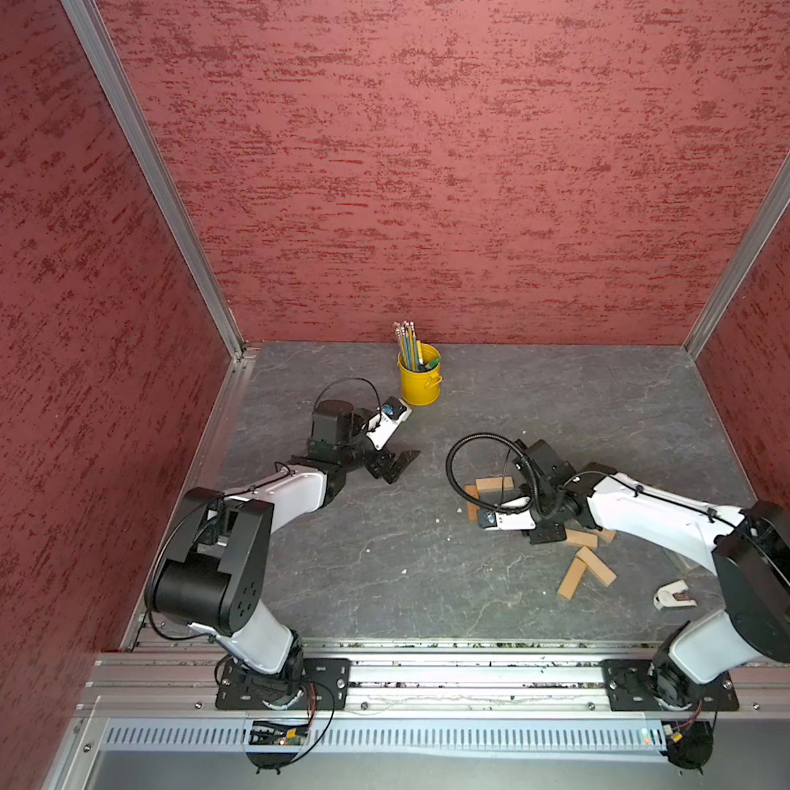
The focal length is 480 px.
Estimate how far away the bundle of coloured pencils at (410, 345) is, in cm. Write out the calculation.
Endpoints: (405, 320), (415, 370)
Actual span ≈ 11.3 cm
Span in the image = √((415 - 405)² + (370 - 320)²) = 51 px
Distance = focal length · actual span / span in the image = 480 · 11.3 / 51 = 106.4 cm
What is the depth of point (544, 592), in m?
0.853
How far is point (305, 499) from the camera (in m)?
0.638
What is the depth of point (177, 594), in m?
0.459
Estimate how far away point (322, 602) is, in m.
0.838
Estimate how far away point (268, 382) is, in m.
1.161
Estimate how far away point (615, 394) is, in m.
1.151
